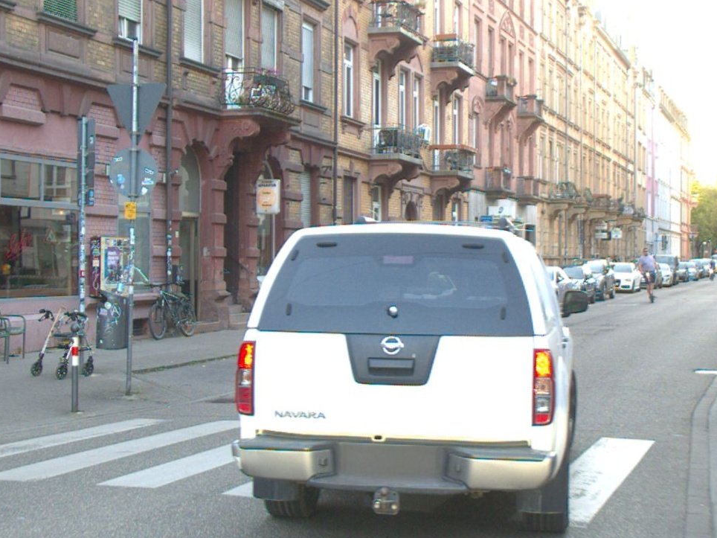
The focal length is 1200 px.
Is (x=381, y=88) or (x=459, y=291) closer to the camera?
(x=459, y=291)

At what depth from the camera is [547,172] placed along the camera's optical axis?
6169 cm

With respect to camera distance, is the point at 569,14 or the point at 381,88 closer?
the point at 381,88

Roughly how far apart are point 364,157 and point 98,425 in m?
23.7

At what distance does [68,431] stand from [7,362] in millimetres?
6458

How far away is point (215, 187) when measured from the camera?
25977mm

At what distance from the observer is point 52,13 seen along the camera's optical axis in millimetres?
20477

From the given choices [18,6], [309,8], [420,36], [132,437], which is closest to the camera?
[132,437]

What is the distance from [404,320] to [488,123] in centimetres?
4376

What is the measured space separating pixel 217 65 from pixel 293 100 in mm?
4540

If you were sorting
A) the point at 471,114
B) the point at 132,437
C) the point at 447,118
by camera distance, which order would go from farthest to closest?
1. the point at 471,114
2. the point at 447,118
3. the point at 132,437

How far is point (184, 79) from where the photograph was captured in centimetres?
2450

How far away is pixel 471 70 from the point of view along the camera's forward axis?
4299 centimetres

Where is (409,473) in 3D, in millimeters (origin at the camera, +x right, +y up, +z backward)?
(262, -1001, -6153)

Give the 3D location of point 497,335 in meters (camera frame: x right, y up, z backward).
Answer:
(0.71, -0.32, -6.13)

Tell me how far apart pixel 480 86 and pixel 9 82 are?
103 feet

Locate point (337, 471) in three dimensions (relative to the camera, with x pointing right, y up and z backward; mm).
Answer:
(-110, -992, -6199)

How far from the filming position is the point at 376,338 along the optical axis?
20.3 ft

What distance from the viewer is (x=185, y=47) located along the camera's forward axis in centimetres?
2465

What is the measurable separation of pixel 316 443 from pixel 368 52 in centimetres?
3018

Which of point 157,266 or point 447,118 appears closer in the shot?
point 157,266

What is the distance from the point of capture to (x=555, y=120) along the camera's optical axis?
210ft

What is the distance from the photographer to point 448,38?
1632 inches
